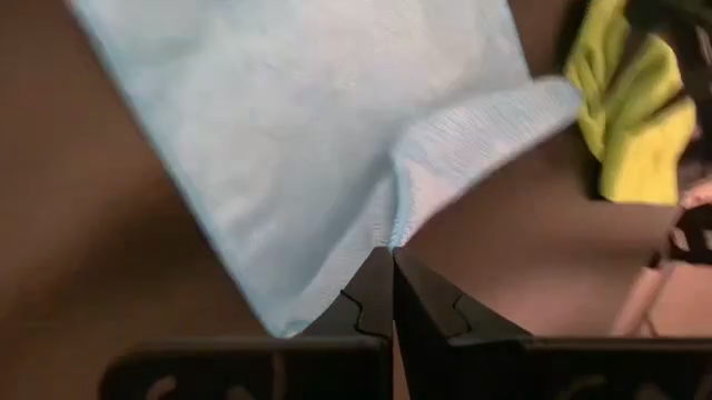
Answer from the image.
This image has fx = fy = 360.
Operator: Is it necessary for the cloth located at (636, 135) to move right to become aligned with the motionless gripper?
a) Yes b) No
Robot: b
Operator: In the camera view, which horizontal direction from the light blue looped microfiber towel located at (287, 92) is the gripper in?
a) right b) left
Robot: a
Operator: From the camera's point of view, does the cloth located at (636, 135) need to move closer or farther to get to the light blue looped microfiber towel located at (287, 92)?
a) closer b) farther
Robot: a
